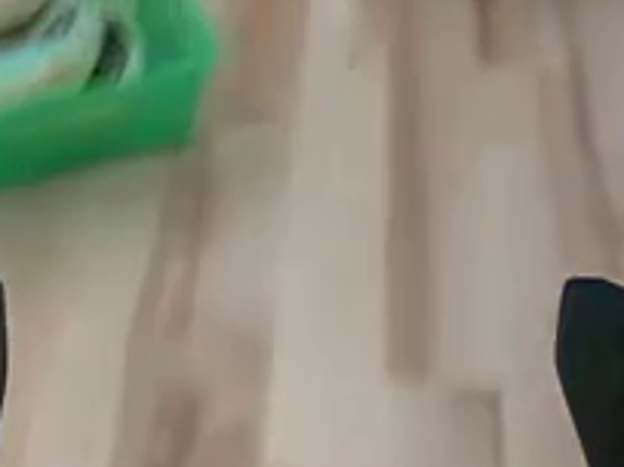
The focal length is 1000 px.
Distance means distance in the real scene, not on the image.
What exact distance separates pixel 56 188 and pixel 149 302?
7.7 cm

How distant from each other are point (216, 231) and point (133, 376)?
7.8 centimetres

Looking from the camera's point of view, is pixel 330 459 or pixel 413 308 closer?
pixel 330 459

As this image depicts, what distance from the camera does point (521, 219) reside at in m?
0.454

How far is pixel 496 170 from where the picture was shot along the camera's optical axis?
470 millimetres

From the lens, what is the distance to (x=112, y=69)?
45.0 centimetres

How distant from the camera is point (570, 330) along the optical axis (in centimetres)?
11.1

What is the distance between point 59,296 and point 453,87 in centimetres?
22.0

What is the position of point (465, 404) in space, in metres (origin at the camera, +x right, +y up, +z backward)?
(0.057, -0.064, -0.397)

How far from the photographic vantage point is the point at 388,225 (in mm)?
447

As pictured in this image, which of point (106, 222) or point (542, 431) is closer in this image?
point (542, 431)

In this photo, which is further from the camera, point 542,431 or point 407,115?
point 407,115

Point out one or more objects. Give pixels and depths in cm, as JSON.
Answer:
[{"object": "basket", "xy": [35, 133], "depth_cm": 42.5}]

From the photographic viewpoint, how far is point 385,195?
45.7cm

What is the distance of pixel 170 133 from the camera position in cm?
46.0

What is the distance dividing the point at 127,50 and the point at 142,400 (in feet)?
0.555

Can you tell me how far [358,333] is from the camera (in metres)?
0.413

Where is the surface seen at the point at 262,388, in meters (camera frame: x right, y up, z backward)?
(-0.020, -0.060, -0.394)
